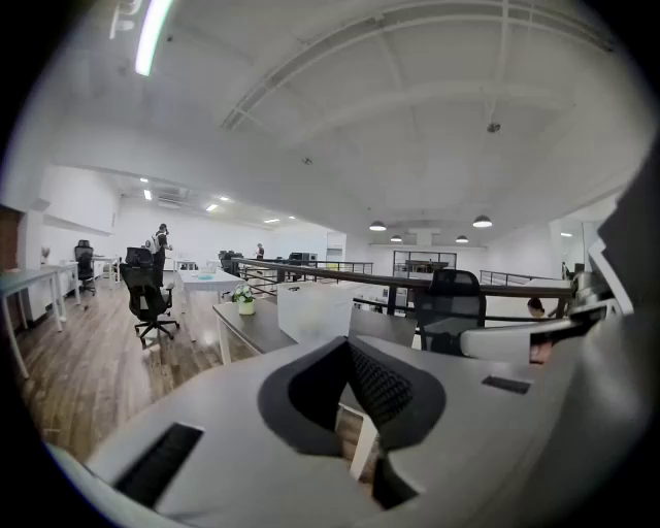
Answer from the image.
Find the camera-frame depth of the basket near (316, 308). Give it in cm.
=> 56.1 cm
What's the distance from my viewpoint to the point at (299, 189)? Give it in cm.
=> 354.2 cm
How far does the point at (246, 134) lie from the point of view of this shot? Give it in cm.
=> 219.3 cm
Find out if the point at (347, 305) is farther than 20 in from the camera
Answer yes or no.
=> yes
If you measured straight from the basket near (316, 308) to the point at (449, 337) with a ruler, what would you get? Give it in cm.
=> 76.7 cm
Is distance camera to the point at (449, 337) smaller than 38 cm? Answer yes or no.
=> no
